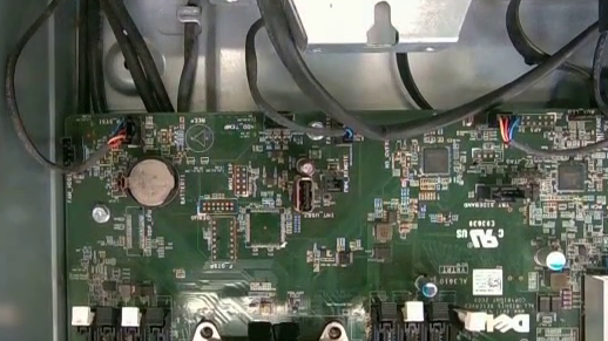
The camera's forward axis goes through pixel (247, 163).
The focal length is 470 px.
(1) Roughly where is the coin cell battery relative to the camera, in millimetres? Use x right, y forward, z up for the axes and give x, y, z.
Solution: -40, 198, -7
